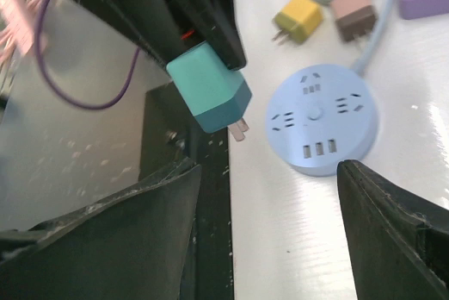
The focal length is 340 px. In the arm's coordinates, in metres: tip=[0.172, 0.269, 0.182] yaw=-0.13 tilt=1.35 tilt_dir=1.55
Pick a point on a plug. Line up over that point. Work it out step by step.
Plug: pixel (217, 94)
Spot straight below the gripper: (356, 224)
Gap right in the image: about -0.031 m
Gap up in the image: about 0.044 m
Image right, in the arm's axes = (cos(yaw), sin(yaw)) = (cos(-0.13), sin(-0.13)) = (0.992, -0.130)
Image up, in the arm's axes = (-sin(yaw), cos(yaw)) = (0.130, 0.992)
Move = gap right * image right + gap up * image up = -0.031 * (0.992, -0.130) + 0.044 * (0.130, 0.992) = (-0.025, 0.048) m
Target = tip + move = (0.172, 0.269) + (-0.025, 0.048) = (0.147, 0.317) m
Distance to move = sqrt((-0.025)^2 + 0.048^2) = 0.054 m
Lined up before moving (within 0.02 m)? 0.054 >= 0.02, so no
